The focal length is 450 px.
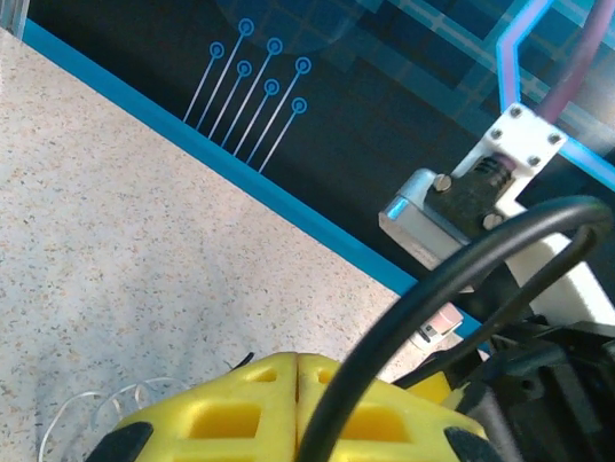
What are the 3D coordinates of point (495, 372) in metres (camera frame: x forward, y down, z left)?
(0.127, 0.039, -0.052)

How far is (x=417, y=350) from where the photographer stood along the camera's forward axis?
429mm

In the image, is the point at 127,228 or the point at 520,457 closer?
the point at 520,457

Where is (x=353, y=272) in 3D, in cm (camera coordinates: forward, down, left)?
(47.0, 4.3, -4.7)

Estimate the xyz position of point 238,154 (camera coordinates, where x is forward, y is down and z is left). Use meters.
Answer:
(0.533, -0.093, 0.083)

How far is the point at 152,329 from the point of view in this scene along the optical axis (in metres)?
0.291

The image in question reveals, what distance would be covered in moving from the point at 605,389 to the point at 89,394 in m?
0.235

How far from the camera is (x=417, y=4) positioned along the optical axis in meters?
0.416

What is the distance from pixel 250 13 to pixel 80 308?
1.120ft

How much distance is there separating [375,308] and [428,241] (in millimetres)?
297

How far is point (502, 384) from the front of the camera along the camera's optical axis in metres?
0.121

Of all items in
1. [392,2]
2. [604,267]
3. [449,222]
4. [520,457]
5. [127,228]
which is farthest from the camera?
[604,267]

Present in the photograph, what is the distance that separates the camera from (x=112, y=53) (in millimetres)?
515

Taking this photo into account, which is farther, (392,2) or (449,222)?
(392,2)

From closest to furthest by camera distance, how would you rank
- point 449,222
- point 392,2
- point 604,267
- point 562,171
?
1. point 449,222
2. point 392,2
3. point 562,171
4. point 604,267

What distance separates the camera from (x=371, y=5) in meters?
0.426

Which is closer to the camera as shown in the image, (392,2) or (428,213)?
(428,213)

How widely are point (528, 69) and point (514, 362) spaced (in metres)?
0.382

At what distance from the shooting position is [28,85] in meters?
0.407

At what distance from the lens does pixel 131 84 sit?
1.727ft

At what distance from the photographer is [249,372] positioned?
0.081 m

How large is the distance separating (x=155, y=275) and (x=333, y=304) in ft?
0.542

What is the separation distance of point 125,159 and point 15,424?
0.251 m
